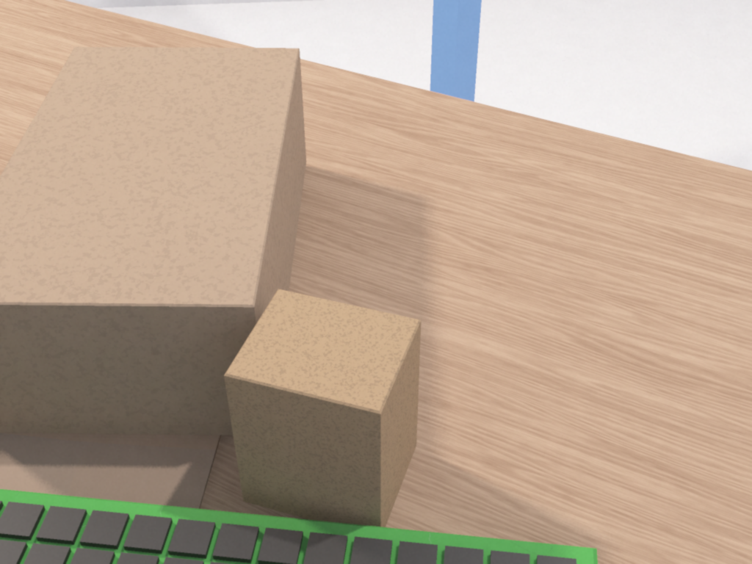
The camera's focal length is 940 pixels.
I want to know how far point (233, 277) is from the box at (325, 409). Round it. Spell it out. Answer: eight centimetres
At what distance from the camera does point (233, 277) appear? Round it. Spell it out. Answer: forty-two centimetres
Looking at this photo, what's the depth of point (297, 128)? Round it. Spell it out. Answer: fifty-eight centimetres
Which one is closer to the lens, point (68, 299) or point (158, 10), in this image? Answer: point (68, 299)
